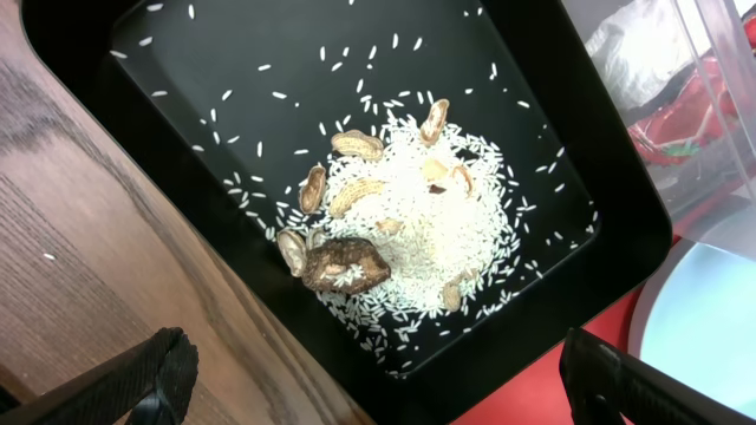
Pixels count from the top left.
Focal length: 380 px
1. What distance along the pointing axis separates the jaws from the black tray at column 177, row 106? Measure in metres. Number only.
0.123
2. Is the black tray at column 177, row 106 rightward of where the gripper currently is?
No.
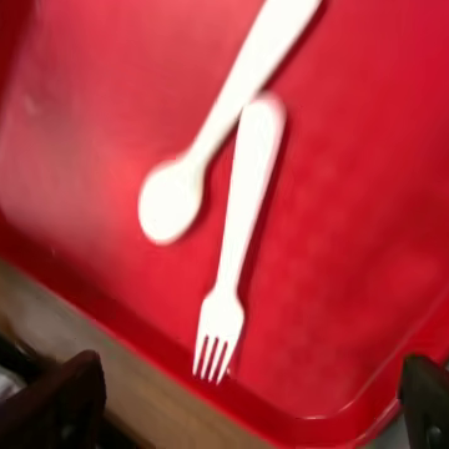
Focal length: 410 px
3. What distance along the pointing axis separates the jaws from the white spoon at column 218, row 125? Measure in metres. Number only.
0.142
4. Is the white spoon at column 218, row 125 rightward of where the gripper currently is?
No.
